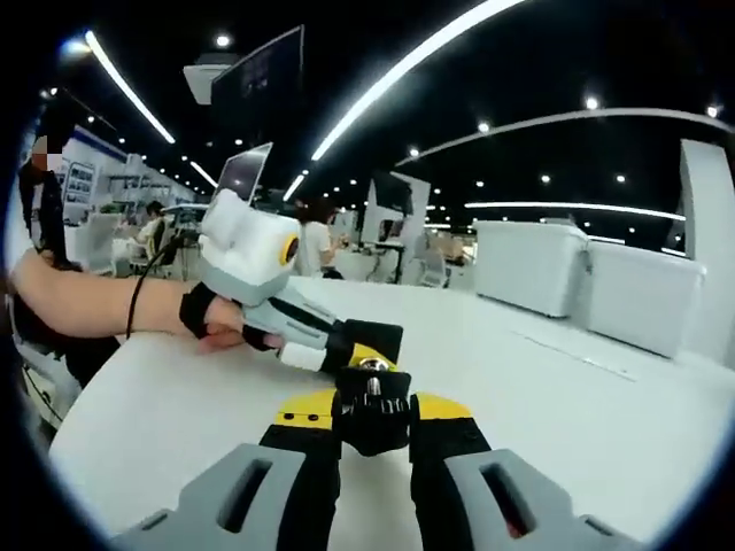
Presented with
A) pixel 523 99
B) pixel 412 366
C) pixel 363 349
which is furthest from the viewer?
pixel 523 99

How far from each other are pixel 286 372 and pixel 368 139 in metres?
4.473

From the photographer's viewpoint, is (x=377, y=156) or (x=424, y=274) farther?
(x=377, y=156)

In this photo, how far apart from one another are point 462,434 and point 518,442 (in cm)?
11.6

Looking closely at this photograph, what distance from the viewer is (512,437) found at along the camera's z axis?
13.0 cm

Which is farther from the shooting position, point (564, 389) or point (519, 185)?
point (519, 185)

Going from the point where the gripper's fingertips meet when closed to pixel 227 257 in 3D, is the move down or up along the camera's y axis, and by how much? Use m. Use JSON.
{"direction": "up", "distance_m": 0.068}

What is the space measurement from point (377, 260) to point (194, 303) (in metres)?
2.192

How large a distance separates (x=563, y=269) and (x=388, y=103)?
130.22 inches

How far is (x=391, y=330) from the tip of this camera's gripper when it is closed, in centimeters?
7.0

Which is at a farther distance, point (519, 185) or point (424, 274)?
point (519, 185)

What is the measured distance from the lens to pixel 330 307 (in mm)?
415

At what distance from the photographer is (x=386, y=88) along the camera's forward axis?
76.30 inches

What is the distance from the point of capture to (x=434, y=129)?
3.211 metres

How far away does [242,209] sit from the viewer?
0.479 ft

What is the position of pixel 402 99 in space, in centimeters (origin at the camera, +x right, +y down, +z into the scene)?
(33.1, -240.9, 264.1)

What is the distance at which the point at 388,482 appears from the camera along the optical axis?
0.093 metres

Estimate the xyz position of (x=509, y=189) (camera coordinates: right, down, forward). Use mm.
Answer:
(2713, -1788, 4263)

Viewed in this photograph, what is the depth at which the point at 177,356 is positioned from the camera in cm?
14.9

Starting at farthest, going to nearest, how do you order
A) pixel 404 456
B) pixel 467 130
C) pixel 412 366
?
pixel 467 130, pixel 412 366, pixel 404 456

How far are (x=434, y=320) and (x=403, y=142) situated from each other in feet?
13.667

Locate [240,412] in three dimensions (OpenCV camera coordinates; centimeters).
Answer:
(-8.9, 8.8, 12.0)

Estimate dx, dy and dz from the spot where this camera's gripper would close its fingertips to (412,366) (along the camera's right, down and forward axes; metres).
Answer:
(0.026, 0.041, 0.116)

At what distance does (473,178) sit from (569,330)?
4.805m

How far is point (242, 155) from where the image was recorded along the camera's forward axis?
0.749m

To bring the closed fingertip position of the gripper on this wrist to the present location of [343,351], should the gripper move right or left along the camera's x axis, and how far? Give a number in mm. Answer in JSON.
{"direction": "left", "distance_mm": 37}

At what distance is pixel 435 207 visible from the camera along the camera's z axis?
503.6 cm
